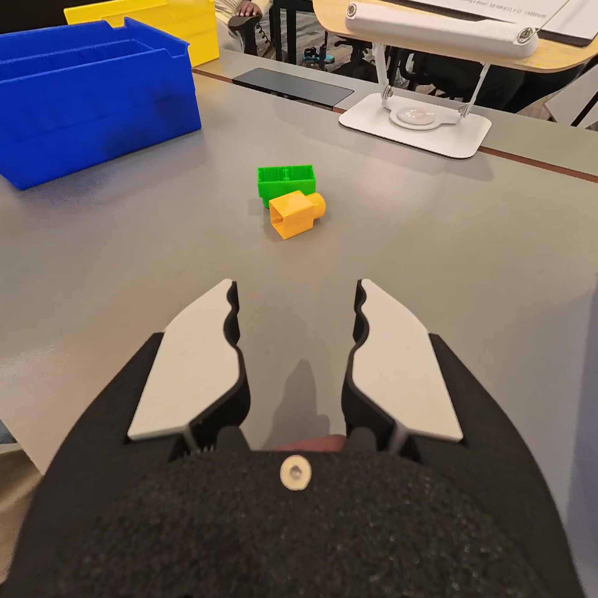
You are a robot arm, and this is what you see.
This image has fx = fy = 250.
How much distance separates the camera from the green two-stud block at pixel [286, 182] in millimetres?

About 271 mm.

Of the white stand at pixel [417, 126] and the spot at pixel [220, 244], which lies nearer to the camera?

The spot at pixel [220, 244].

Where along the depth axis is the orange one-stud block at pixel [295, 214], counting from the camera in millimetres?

About 256 mm.

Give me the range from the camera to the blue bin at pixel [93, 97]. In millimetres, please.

About 306 mm.

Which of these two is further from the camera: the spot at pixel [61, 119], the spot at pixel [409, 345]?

The spot at pixel [61, 119].

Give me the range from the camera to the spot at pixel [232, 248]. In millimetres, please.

About 269 mm.

